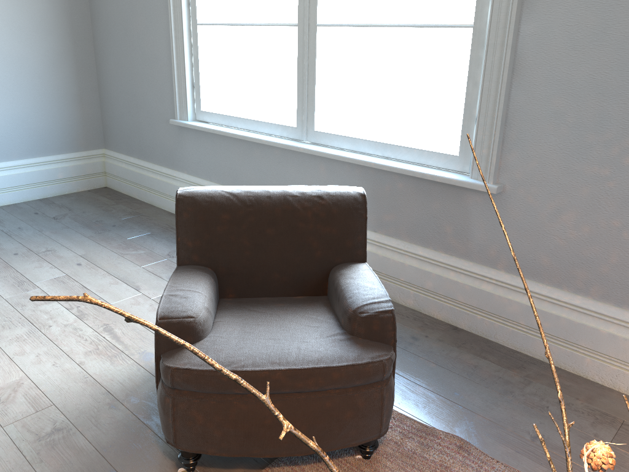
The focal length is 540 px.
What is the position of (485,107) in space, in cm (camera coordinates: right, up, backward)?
(78, 57, -247)

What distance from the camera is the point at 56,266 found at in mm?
3423

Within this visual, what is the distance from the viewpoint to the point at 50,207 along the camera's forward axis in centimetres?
455

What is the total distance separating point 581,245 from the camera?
234 cm

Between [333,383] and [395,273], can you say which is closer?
[333,383]

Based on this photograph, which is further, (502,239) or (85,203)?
(85,203)

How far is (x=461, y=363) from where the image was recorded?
2502mm

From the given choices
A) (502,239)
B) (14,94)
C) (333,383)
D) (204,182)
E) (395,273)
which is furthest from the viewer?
(14,94)

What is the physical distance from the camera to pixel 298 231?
2235mm

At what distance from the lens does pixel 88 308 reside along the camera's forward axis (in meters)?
2.91

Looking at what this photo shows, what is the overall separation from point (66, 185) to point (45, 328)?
8.36 ft

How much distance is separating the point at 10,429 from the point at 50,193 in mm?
3246

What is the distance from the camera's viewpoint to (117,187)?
16.6 ft

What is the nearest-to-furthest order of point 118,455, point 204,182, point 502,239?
point 118,455
point 502,239
point 204,182

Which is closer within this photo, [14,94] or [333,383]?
[333,383]

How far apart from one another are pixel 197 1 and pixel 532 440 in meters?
3.37

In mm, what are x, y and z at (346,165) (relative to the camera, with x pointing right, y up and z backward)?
(182, 385, -3139)

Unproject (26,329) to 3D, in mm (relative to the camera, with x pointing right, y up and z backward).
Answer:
(-1426, -481, -2694)

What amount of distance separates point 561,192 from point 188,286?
160cm

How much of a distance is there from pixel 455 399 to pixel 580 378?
0.62 meters

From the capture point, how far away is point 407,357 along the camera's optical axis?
2.53 meters

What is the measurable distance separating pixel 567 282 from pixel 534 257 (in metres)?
0.17

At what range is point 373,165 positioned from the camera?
115 inches
